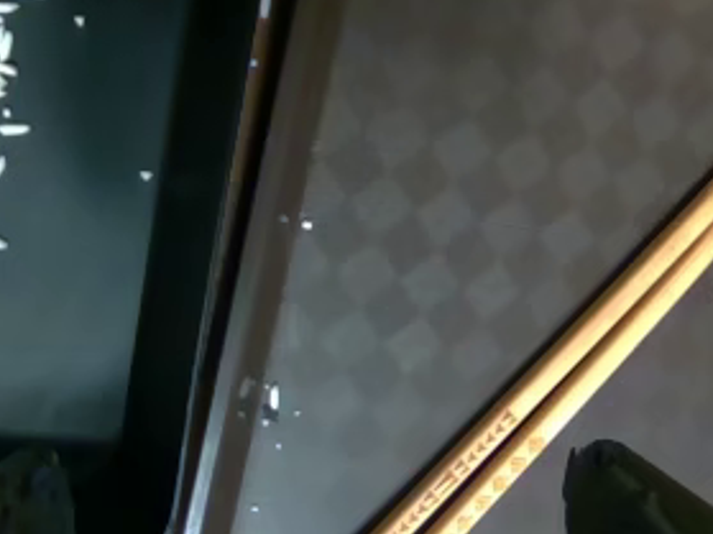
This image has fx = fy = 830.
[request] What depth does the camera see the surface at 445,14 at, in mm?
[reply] 200 mm
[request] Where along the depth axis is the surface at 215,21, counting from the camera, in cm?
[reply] 17.7 cm
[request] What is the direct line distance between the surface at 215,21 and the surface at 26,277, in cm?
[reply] 7.3 cm
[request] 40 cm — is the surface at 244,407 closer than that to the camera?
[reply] yes
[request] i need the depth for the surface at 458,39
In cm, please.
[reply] 20.2 cm
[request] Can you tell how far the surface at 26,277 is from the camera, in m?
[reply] 0.188 m
